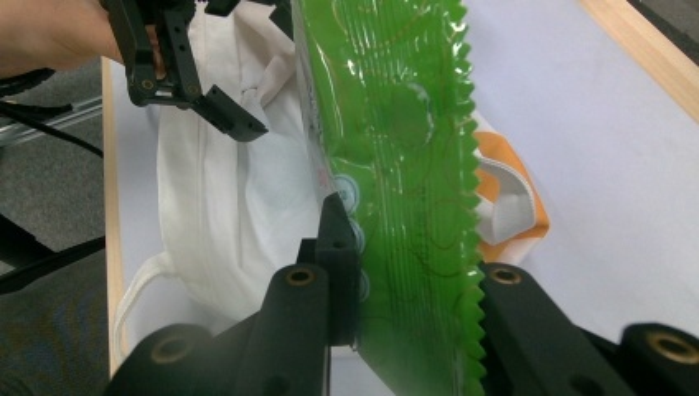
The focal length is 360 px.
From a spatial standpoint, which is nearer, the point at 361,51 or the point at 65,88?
the point at 361,51

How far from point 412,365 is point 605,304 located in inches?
9.70

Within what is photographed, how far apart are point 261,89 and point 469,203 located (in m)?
0.29

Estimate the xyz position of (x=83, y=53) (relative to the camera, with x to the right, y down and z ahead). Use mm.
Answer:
(-163, -88, 218)

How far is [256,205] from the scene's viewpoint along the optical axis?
268 millimetres

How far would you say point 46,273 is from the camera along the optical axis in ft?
1.57

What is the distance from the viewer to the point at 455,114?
63mm

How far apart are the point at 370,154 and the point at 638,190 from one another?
30.9 centimetres

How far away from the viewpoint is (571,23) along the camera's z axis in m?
0.37

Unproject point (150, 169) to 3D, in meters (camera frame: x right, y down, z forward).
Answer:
(-0.185, -0.026, 0.333)

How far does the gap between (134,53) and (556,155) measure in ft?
1.03

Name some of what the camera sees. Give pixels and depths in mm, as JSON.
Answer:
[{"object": "green packet", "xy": [396, 165], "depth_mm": 73}]

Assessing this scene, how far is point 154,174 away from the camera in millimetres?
331

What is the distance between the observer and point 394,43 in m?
0.07

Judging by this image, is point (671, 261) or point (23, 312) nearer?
point (671, 261)

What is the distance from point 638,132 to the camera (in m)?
0.31

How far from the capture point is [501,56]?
0.35m

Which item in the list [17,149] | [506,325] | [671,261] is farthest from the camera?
[17,149]
